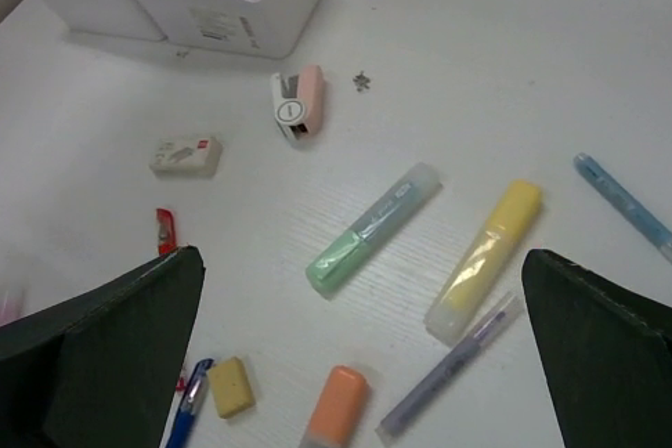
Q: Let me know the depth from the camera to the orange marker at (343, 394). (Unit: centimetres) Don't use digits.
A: thirty-three centimetres
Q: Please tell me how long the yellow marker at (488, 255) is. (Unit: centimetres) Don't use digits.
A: twelve centimetres
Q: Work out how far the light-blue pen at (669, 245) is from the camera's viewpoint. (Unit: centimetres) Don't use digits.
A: thirty-four centimetres
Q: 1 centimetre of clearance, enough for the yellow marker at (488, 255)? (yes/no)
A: no
